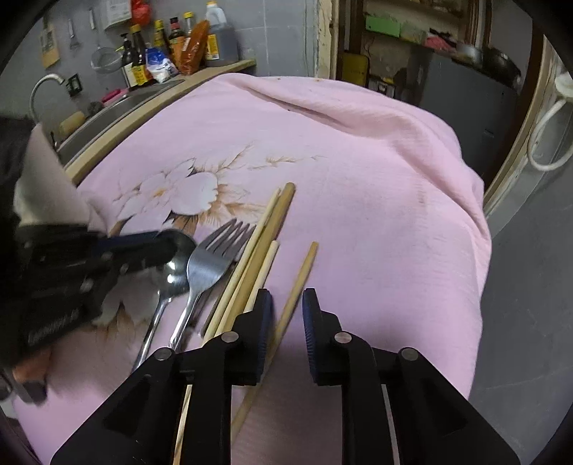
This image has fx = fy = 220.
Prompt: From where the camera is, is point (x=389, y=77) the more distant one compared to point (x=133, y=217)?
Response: Yes.

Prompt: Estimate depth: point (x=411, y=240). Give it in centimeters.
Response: 13.5

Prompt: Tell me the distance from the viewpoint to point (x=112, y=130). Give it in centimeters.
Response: 31.0

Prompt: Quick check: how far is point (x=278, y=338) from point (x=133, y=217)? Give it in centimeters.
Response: 16.0

